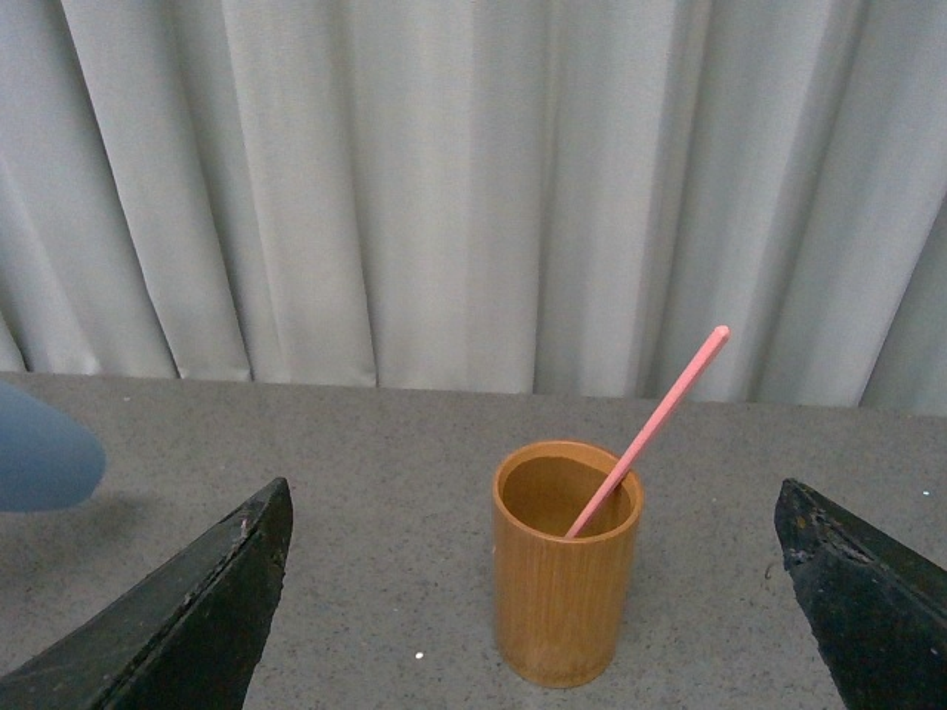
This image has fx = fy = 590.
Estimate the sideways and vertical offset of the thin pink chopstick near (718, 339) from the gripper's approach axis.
Right: 11.3 centimetres, down: 6.7 centimetres
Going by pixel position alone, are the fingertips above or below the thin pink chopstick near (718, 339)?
Below
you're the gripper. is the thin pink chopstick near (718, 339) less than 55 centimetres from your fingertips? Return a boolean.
True
